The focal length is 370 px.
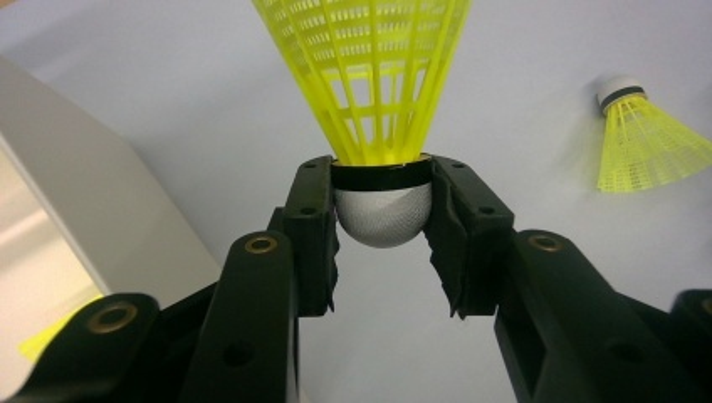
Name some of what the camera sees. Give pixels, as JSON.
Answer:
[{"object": "yellow mesh shuttlecock", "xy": [370, 76]}]

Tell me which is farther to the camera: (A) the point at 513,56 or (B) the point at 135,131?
(A) the point at 513,56

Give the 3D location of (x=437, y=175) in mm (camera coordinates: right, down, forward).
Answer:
(23, -7, 103)

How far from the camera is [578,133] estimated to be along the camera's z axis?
273 mm

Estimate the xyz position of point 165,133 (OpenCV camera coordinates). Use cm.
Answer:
(-12.8, -4.6, 24.4)

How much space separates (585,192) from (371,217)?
0.23 m

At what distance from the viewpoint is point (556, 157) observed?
0.27 m

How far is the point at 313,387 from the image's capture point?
0.23 metres

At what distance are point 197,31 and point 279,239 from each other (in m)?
0.24

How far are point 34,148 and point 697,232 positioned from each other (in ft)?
1.28

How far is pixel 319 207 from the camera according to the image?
0.270ft

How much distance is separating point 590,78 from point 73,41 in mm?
377

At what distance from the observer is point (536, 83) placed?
27.6 centimetres

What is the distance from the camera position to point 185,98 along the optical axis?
24.9 centimetres

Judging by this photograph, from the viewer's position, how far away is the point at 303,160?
0.823ft

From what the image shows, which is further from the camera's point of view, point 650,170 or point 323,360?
point 650,170

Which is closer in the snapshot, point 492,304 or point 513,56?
point 492,304

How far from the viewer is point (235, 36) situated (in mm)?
258
